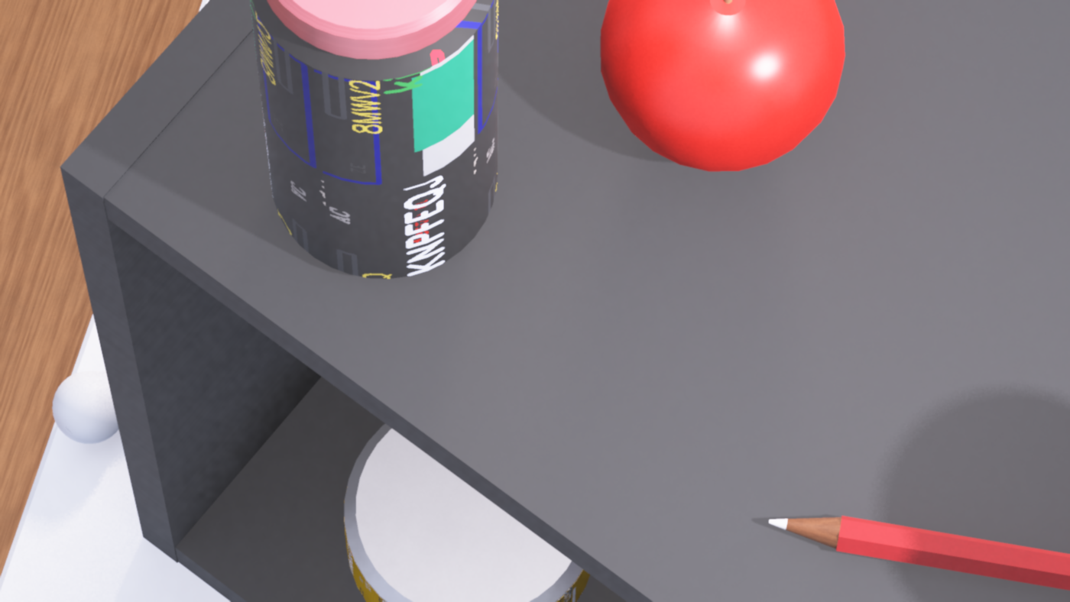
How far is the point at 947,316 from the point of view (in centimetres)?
120.0

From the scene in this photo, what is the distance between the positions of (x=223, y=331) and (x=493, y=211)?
196mm

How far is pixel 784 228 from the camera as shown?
3.967 ft

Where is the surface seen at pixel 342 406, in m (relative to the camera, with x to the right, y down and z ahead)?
(-0.066, 0.036, 1.507)

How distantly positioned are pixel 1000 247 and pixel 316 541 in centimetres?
35.9

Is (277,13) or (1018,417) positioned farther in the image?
(1018,417)

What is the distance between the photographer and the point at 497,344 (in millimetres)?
1195

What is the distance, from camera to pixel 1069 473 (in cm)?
118.3

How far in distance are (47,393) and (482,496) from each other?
1007 mm

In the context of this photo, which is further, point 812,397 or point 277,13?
point 812,397

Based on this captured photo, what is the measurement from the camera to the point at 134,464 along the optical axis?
1.430 m

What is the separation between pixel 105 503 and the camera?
1.509 meters

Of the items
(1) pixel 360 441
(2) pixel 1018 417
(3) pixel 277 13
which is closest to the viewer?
(3) pixel 277 13

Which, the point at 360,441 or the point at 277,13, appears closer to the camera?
the point at 277,13

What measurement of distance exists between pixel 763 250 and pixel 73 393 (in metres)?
0.368

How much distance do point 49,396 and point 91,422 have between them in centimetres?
94.1

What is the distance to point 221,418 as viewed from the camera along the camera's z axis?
4.720 feet

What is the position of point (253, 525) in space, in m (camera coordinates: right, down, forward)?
(-0.096, 0.077, 1.490)

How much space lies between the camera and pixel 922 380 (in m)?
1.192

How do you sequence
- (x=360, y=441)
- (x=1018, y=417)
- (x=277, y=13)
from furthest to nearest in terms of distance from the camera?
1. (x=360, y=441)
2. (x=1018, y=417)
3. (x=277, y=13)

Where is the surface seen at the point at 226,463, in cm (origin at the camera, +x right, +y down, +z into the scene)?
(-10.4, 5.5, 147.7)

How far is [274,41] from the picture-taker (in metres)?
1.083

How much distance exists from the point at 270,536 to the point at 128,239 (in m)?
0.259
